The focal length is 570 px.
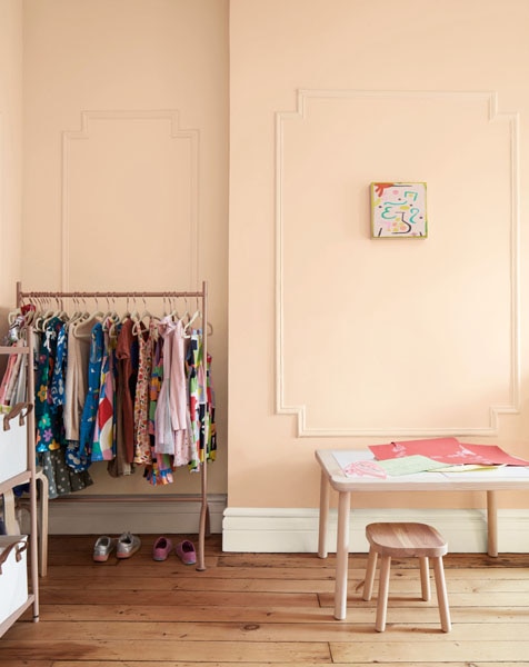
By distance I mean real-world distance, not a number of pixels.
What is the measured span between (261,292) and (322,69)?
1.29 m

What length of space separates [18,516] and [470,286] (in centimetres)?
266

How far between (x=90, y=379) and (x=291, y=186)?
151 cm

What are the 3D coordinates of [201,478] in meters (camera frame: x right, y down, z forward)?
(-0.36, 0.83, 3.23)

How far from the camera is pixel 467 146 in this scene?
125 inches

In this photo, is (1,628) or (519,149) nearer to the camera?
(1,628)

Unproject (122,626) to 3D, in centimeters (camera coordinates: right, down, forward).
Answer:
(-57, 119, 230)

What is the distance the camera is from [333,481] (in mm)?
2400

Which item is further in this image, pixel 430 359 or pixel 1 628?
pixel 430 359

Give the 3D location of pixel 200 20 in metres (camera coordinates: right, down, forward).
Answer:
(-0.38, -1.87, 3.38)

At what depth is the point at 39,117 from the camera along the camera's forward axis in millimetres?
3373

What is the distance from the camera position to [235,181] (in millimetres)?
3160

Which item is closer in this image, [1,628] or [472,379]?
[1,628]

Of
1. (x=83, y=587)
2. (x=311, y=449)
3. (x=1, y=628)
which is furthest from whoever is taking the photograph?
(x=311, y=449)

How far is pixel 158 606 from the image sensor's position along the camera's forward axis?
2.47 metres

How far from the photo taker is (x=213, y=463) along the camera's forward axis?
338 cm

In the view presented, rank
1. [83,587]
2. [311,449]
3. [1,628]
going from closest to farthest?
[1,628]
[83,587]
[311,449]

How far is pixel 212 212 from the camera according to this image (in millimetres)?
3387

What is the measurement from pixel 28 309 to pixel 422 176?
7.49 feet

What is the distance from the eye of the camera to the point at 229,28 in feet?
10.5

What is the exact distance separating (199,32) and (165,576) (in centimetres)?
304

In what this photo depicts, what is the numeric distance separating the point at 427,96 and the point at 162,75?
1.55 meters

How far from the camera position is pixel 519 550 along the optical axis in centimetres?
309
